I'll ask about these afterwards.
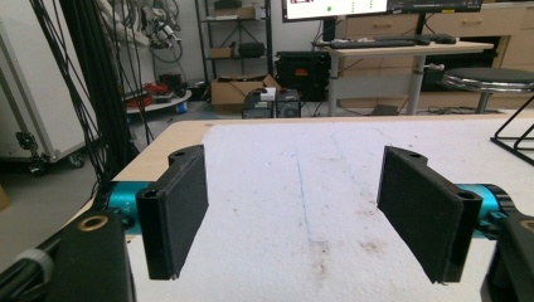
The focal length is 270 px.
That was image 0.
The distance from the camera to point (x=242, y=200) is 10.1 inches.
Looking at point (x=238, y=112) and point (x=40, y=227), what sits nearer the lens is point (x=40, y=227).
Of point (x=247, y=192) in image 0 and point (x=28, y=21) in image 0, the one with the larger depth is point (x=28, y=21) in image 0.
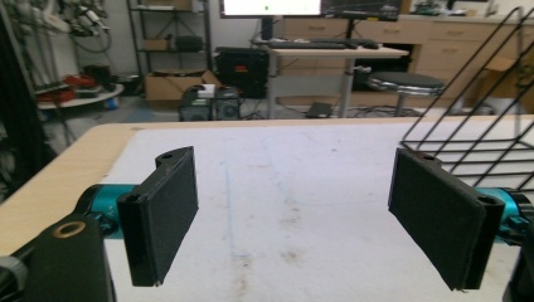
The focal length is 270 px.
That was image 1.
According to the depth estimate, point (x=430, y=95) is 44.4 inches from the camera.
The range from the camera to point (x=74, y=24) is 87.5 inches.
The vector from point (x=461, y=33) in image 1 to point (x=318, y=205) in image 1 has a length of 122.5 inches.
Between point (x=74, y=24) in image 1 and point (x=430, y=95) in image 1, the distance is 104.0 inches.
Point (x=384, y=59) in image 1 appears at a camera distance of 107.4 inches.
